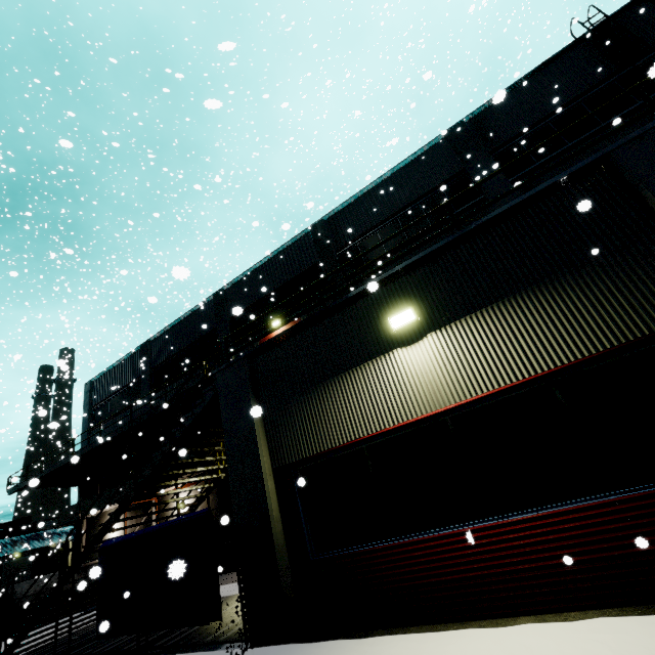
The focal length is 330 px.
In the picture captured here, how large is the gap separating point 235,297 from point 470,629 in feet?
62.8

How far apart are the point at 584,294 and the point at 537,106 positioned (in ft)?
44.7

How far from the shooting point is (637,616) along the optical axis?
313 cm

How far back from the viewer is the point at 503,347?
15.9 feet

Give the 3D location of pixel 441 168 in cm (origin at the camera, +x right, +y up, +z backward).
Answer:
(530, 739, -1521)

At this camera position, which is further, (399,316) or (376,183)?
(376,183)

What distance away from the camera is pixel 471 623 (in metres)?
4.17

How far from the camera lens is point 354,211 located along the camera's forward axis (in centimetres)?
1730

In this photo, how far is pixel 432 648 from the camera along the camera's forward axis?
3.61 meters

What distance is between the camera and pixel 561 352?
4449 millimetres

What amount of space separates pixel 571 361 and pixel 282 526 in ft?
17.8

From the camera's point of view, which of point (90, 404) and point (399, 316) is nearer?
point (399, 316)

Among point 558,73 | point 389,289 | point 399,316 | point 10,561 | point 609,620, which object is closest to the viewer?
point 609,620

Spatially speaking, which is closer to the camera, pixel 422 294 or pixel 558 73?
pixel 422 294

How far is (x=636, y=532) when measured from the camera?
3674 millimetres

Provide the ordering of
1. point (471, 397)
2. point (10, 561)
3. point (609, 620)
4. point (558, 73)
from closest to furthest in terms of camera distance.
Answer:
point (609, 620), point (471, 397), point (558, 73), point (10, 561)

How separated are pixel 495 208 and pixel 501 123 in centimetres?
424

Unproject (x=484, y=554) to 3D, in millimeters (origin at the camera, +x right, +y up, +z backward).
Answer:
(2082, -3004, -4340)

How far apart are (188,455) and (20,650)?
8.06 meters

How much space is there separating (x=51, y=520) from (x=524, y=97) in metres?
88.0

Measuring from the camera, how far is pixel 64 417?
1142 centimetres

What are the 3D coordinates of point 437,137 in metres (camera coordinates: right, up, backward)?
(5.19, 8.96, -15.46)

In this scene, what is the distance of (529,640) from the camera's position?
3.23 meters
